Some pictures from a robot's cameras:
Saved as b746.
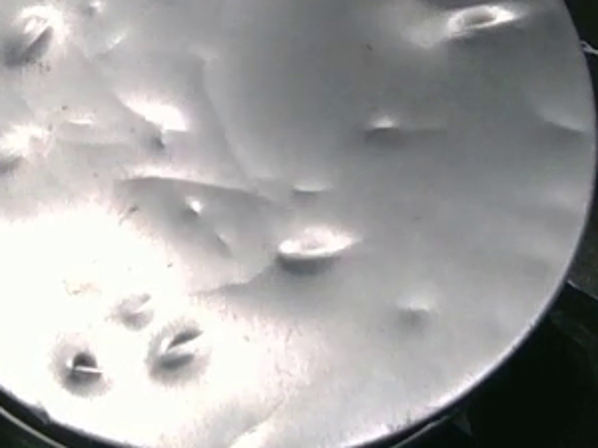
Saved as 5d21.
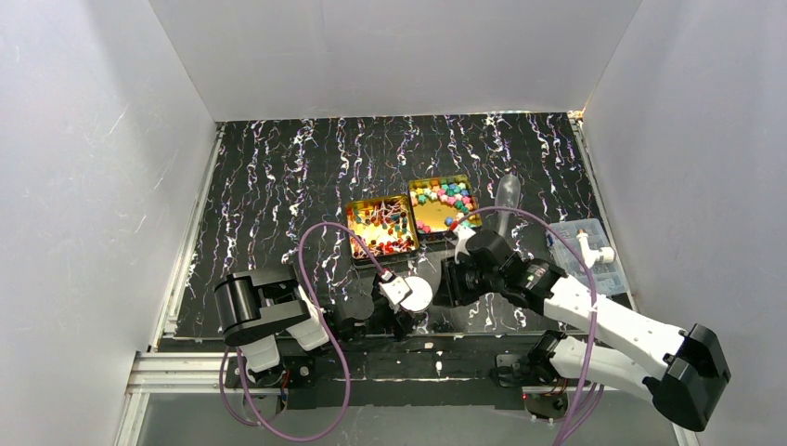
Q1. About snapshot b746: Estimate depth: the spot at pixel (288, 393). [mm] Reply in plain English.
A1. It's roughly 84 millimeters from the lens.

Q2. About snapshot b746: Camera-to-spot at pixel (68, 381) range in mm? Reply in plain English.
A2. It's about 81 millimeters away.

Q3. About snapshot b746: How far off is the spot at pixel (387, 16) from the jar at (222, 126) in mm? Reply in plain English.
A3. That's roughly 23 millimeters.

